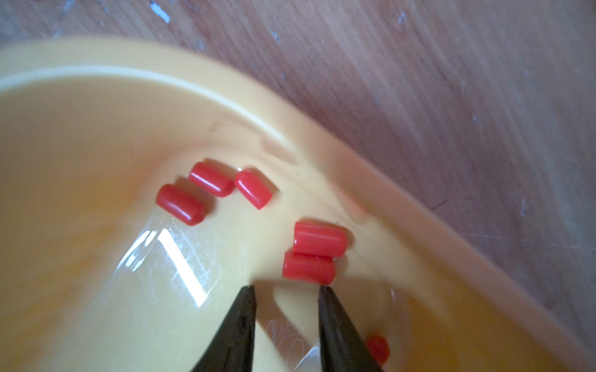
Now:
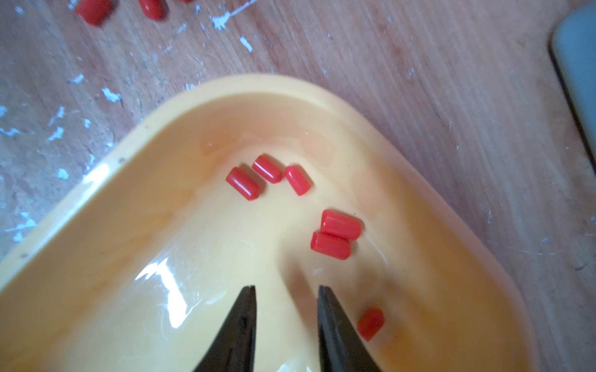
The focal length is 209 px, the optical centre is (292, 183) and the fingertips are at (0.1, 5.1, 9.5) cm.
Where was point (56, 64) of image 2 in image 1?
out of view
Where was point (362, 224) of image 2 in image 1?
[349, 234]
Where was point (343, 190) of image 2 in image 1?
[316, 196]
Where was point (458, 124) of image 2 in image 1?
[474, 84]
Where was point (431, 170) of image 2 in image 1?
[438, 153]
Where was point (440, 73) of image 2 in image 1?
[445, 12]
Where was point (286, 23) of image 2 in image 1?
out of view
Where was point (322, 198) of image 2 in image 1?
[291, 207]
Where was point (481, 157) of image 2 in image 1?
[509, 127]
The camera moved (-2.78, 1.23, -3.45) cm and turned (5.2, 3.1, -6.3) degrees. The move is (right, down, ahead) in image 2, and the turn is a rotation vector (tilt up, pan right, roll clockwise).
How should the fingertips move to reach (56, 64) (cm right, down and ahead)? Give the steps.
Match in image 1: out of view, so can't triangulate
Estimated depth ≈ 12.1 cm
Right of the camera ≈ -13.7 cm
Down from the camera ≈ -6.5 cm
Offset = (right, down, depth) - fingertips = (-13.7, -6.5, 12.1) - (0.1, 5.1, 9.5) = (-13.8, -11.6, 2.6) cm
Between the fingers? no
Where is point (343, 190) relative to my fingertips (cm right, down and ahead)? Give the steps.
Match in image 1: (316, 196)
Lens distortion: small
With the camera's turn undone = (316, 196) rotated by (-5.2, -3.1, 6.3) degrees = (302, 217)
Disparity in x = 302 - 343 = -41 px
Pixels from centre = 302 - 292 = 10 px
Depth = (focal length · move right - pixels from centre · move ahead) / disparity = (209 · (-2.78) - 10 · (-3.45)) / (-41) = (-581.02 - (-34.5)) / (-41) = -546.52 / (-41) = 13.3 cm
Right of the camera = (x - centre x) · depth / focal length = (343 - 292) · 13.3 / 209 = 3.2 cm
Down from the camera = (y - centre y) · depth / focal length = (190 - 183) · 13.3 / 209 = 0.4 cm
Offset = (right, down, depth) - fingertips = (3.2, 0.4, 13.3) - (0.1, 5.1, 9.5) = (3.1, -4.7, 3.8) cm
Between the fingers? no
